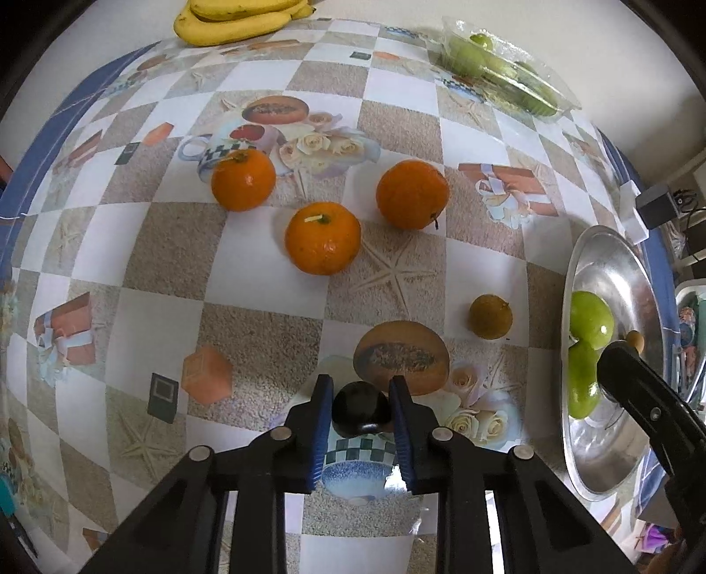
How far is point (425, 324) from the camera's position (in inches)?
5.68

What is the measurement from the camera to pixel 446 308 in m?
0.148

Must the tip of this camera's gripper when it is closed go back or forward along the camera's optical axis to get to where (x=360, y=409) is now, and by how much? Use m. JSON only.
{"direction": "back", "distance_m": 0.018}

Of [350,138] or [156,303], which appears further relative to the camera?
[350,138]

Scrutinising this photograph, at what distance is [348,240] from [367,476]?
0.118m

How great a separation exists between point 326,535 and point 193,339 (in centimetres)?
13.1

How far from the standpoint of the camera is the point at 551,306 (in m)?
0.162

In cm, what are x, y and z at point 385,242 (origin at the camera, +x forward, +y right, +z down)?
(15.0, 1.6, -3.9)

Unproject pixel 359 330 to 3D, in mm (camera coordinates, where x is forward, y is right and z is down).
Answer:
(139, 1, 10)

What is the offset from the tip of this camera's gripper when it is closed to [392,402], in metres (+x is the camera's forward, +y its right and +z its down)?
(-0.020, 0.015, 0.004)

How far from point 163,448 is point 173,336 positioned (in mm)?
65

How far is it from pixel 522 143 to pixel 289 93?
222 mm

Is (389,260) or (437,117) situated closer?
(389,260)

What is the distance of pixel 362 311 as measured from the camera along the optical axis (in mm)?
141

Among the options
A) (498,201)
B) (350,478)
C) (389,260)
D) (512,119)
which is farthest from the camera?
(512,119)

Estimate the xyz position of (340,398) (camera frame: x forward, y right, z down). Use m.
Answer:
(0.117, -0.008, 0.039)

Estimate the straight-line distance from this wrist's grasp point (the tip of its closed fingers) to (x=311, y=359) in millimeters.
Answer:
25

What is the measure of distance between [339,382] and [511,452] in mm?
88

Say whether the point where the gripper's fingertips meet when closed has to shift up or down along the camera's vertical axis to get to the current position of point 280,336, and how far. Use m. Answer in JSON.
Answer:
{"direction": "up", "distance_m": 0.022}

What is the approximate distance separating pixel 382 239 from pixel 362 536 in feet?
0.568

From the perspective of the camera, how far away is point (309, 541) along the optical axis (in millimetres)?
110

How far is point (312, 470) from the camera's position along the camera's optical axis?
0.230 feet

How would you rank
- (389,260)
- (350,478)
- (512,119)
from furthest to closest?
(512,119)
(389,260)
(350,478)

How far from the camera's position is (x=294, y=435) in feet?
0.262

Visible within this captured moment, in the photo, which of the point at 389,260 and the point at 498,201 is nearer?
the point at 389,260

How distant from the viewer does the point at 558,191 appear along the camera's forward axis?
190mm

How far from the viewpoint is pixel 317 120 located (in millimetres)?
162
